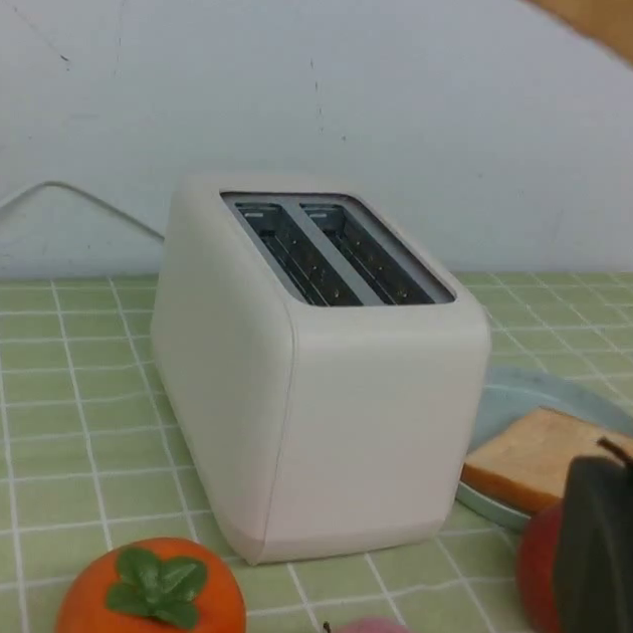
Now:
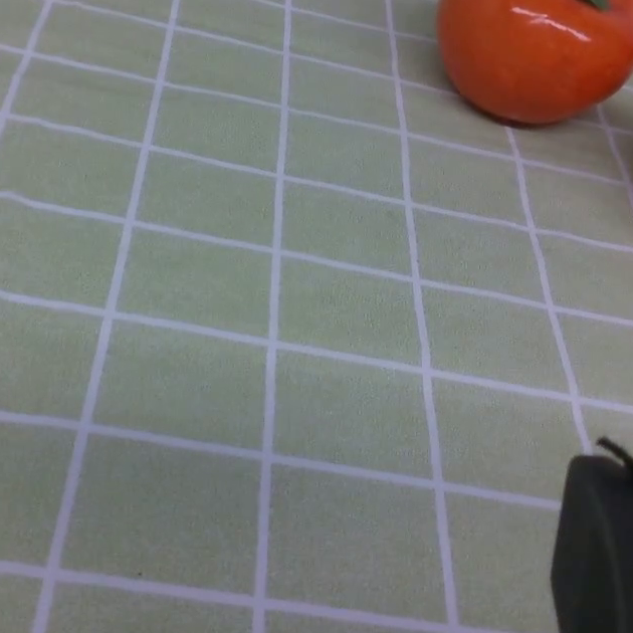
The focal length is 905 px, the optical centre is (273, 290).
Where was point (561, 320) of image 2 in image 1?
out of view
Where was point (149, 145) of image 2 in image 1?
out of view
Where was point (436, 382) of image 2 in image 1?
out of view
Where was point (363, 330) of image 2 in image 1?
out of view
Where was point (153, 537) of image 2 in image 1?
out of view
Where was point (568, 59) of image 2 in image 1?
out of view
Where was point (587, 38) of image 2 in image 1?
out of view
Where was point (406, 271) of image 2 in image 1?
out of view
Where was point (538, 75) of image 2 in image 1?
out of view
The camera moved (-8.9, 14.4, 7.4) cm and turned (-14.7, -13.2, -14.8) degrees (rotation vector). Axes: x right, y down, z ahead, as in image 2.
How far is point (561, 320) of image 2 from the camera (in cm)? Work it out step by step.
Same point in image 1: out of view, so can't triangulate
Estimated depth ~ 29.4 cm
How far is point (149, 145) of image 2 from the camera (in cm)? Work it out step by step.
Same point in image 1: out of view, so can't triangulate
Estimated depth ~ 30.4 cm
